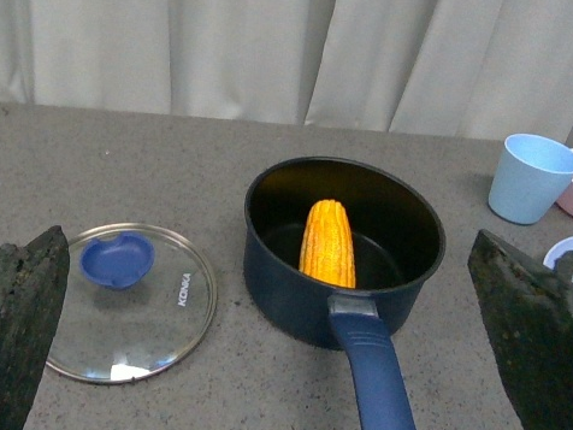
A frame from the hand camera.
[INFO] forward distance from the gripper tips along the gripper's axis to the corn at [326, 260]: 0.223 m
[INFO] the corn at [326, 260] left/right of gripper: right
